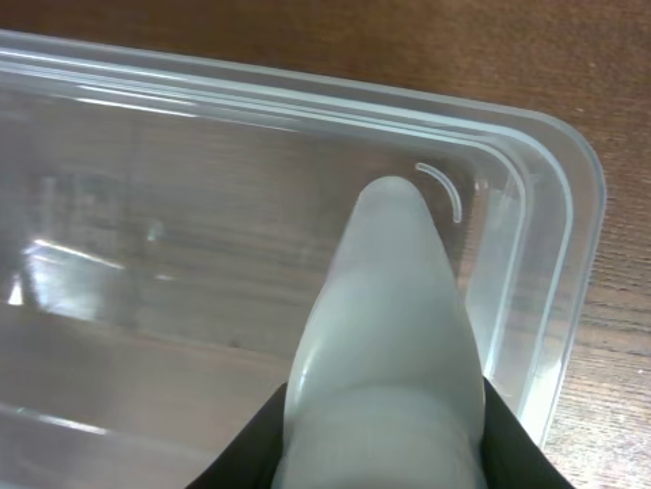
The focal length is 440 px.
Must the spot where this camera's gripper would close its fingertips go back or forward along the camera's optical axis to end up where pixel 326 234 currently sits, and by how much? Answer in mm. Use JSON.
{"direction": "forward", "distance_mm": 111}

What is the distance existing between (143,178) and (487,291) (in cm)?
17.1

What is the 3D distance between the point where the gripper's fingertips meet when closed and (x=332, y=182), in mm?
122

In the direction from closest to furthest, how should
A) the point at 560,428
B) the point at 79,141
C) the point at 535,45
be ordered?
1. the point at 535,45
2. the point at 560,428
3. the point at 79,141

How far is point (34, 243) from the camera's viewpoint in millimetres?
239

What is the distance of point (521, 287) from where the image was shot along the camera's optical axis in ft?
0.629

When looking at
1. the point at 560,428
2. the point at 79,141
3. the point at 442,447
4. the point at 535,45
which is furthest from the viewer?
the point at 79,141

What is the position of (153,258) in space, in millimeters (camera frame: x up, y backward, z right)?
(-7, -226, -85)

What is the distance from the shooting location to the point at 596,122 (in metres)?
0.173

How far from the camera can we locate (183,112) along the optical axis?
0.682 feet

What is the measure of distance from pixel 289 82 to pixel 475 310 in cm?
13.2

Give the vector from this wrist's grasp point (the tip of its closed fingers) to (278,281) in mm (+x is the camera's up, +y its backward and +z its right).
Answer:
(17, -120, -30)

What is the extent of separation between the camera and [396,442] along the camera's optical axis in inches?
2.56

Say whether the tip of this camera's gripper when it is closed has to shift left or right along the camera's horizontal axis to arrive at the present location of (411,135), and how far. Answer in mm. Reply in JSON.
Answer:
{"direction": "right", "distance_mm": 30}

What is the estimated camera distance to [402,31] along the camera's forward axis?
182 mm

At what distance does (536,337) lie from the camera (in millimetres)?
195

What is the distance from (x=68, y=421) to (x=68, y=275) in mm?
87

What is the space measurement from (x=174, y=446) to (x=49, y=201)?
0.144m

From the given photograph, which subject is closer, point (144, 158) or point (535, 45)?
point (535, 45)

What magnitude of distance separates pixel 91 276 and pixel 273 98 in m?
0.132

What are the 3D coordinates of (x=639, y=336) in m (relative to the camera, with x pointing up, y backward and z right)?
(-0.041, -0.185, 0.141)

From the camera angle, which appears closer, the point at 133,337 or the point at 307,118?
the point at 307,118

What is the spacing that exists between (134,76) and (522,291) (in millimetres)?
203

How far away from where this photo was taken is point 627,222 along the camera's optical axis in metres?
0.177

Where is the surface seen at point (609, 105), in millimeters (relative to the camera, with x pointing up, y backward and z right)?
(57, -170, 117)

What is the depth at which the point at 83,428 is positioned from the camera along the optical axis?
0.257m

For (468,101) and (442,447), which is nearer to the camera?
(442,447)
